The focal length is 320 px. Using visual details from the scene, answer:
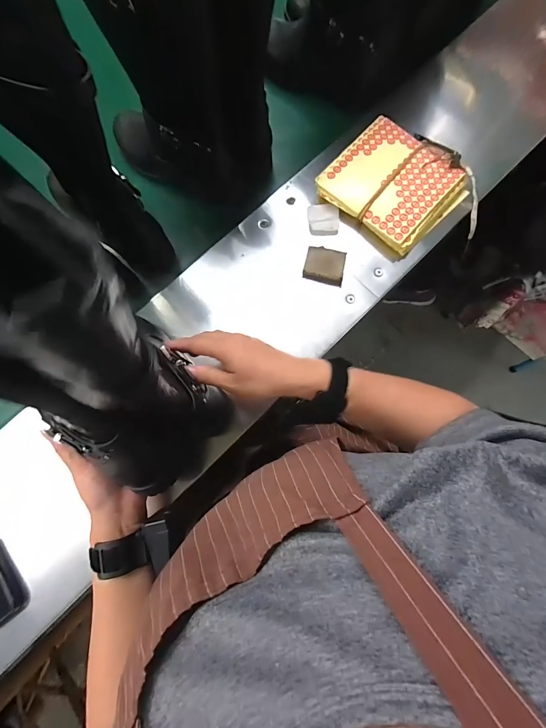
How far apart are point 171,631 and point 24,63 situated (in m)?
0.410

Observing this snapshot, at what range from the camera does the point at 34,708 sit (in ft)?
2.878

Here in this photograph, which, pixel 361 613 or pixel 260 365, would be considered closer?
pixel 361 613

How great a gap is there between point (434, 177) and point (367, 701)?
582mm

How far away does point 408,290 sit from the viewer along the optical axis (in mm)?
1200

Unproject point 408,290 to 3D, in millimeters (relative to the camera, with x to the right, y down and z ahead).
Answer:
(513, -280, 1201)

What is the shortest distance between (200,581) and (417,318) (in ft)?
3.825

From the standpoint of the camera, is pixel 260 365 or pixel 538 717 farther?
pixel 260 365

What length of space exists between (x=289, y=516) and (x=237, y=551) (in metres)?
0.053

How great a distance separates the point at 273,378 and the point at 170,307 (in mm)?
435

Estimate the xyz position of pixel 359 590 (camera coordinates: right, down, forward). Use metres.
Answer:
(0.048, 0.124, 0.174)

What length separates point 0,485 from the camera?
1.098 m

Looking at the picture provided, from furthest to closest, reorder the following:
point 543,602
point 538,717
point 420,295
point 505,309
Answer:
point 420,295 > point 505,309 > point 543,602 > point 538,717

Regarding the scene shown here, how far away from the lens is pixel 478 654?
130 millimetres

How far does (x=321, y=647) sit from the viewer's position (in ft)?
0.510

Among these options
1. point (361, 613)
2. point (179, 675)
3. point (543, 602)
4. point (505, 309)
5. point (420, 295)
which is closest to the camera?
point (543, 602)

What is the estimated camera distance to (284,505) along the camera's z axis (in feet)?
0.745

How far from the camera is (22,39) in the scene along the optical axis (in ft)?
0.737

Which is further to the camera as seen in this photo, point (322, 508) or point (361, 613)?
point (322, 508)

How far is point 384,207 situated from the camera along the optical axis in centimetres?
46.9

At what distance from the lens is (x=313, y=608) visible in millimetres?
176

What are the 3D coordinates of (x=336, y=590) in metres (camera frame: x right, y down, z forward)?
(0.036, 0.127, 0.177)

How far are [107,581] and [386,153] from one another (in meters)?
0.672
